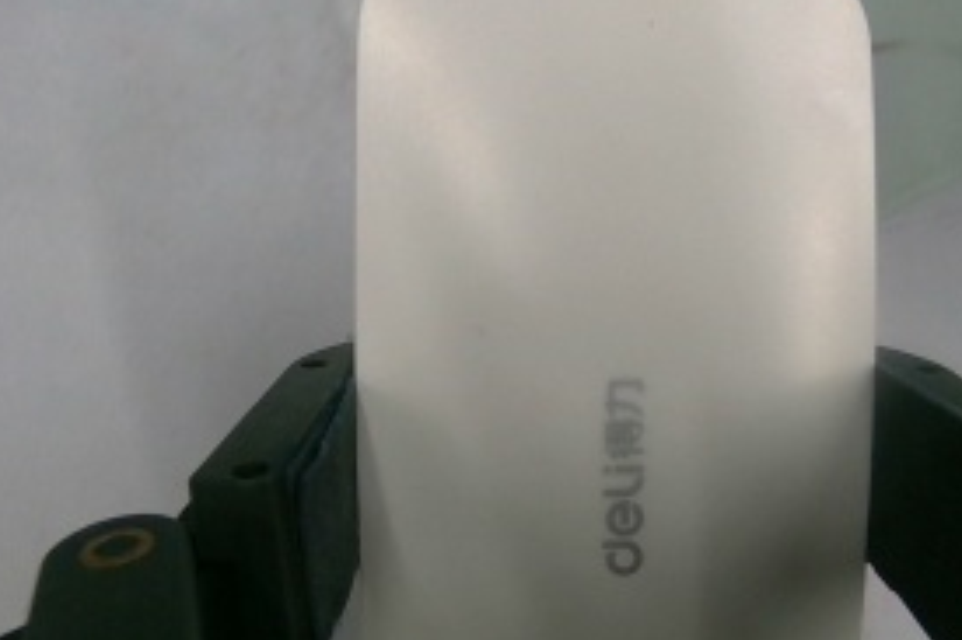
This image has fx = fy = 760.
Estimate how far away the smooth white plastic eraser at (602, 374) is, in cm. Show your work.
Physical size ≈ 5.9 cm
Endpoints: (358, 374), (869, 374)
Size in the image = 869 − 358 = 511 px
Depth = focal length × physical size / size in the image = 760 × 5.9 / 511 = 8.8 cm
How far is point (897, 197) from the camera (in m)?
0.15
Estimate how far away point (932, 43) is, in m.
0.14
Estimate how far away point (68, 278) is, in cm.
14.6
